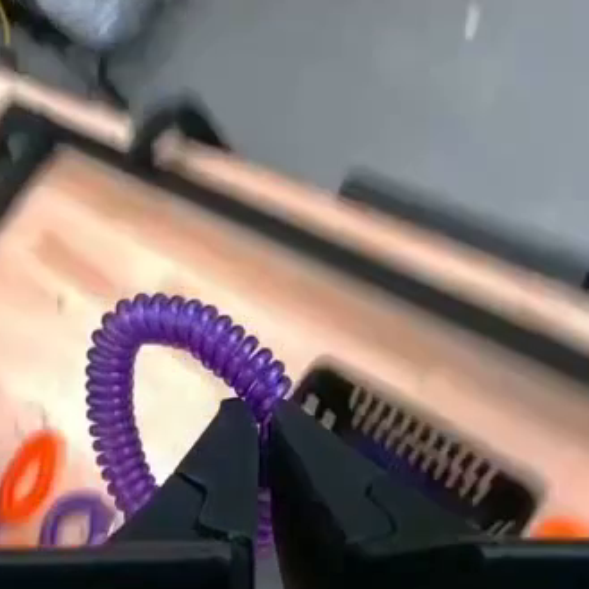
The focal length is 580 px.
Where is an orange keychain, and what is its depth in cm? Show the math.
Location: (40, 450)
Opposite edges: (17, 524), (40, 431)
Size in the image = √((40 - 17)² + (524 - 431)²) = 96 px
Actual size ≈ 6.1 cm
Distance = focal length · actual size / size in the image = 580 · 6.1 / 96 = 36.9 cm
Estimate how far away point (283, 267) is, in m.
0.383
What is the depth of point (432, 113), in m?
1.366
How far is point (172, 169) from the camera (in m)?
0.441
